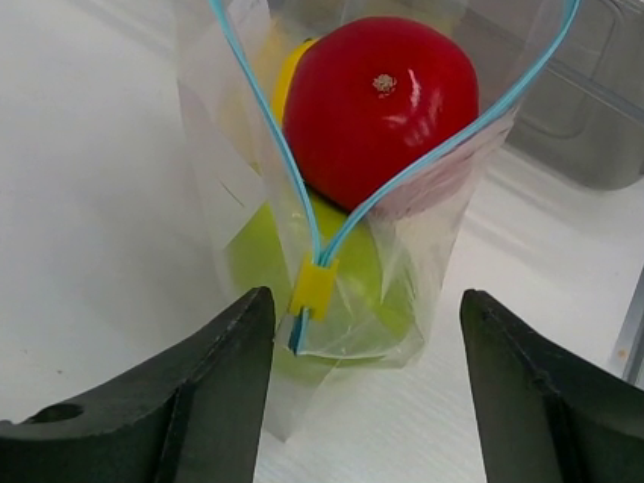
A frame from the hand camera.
* **depth at the point at x=576, y=38:** 43.5 cm
* **range delta the point at x=320, y=111 minus the point at x=103, y=414:** 11.2 cm
* **front-most of the point at x=164, y=448, the point at x=68, y=97:** the point at x=164, y=448
* **the point at x=558, y=395 depth (from camera):** 8.1 cm
* **depth at the point at x=138, y=459:** 6.7 cm
